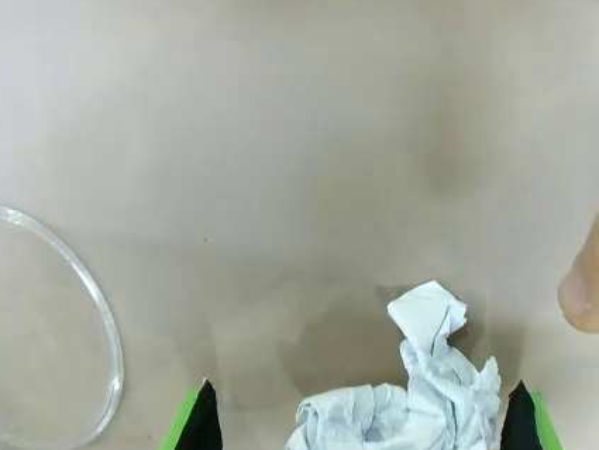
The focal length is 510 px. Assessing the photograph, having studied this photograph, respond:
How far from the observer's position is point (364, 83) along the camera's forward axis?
0.440 ft

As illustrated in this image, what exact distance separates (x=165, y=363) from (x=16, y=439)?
0.063m

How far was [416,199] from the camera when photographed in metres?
0.140

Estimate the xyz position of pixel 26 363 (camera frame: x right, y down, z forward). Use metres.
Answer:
(-0.085, 0.040, 0.138)

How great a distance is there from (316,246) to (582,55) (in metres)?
0.102

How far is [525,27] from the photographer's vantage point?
0.135 metres

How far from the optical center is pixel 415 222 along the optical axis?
14.1 centimetres

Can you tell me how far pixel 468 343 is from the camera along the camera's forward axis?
14.8 centimetres

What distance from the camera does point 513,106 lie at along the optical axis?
0.453ft

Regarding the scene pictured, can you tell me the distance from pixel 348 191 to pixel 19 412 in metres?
0.124

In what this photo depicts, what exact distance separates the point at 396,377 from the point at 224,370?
5.2cm

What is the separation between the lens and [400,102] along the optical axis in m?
0.135

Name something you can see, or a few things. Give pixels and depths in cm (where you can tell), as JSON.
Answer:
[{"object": "clear plastic cup", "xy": [14, 326]}, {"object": "crumpled white tissue", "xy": [398, 425], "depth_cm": 13.9}]

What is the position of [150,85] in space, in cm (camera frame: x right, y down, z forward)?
(-4.0, -3.8, 12.9)

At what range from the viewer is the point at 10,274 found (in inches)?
5.26
